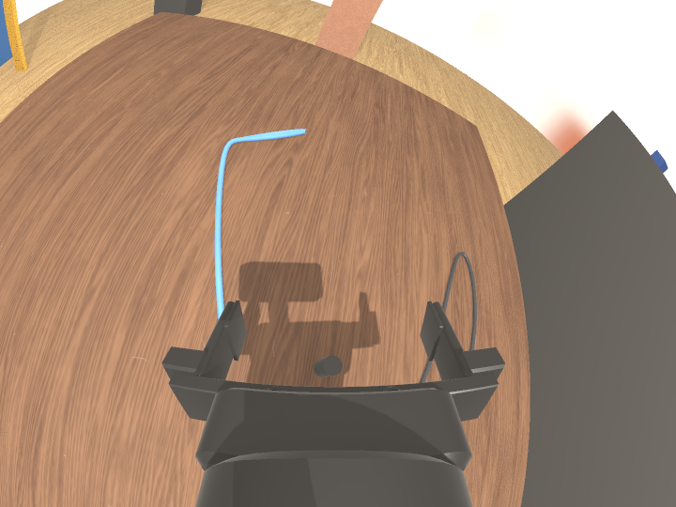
How far away from the viewer does the cap located at (328, 366) sit? Use a full sentence.
Answer:
The picture puts the cap located at (328, 366) at a depth of 190 millimetres.
Pixel (501, 394) to pixel (558, 431), how far? Use a full sentence.
Answer:
The 3D distance between pixel (501, 394) and pixel (558, 431) comes to 371 millimetres.
Who is nearer to the camera, pixel (501, 394) or pixel (553, 466)? Use a full sentence.
Answer:
Of pixel (501, 394) and pixel (553, 466), the lower depth value goes to pixel (501, 394).
How far off is pixel (223, 160) from whoever took this picture? Use a full sentence.
Answer:
The camera is separated from pixel (223, 160) by 261 millimetres.
What is the distance between pixel (223, 160) and the cap located at (328, 366), measured point to point? Use a full sentence.
Answer:
In the real scene, pixel (223, 160) and the cap located at (328, 366) are separated by 220 millimetres, point to point.
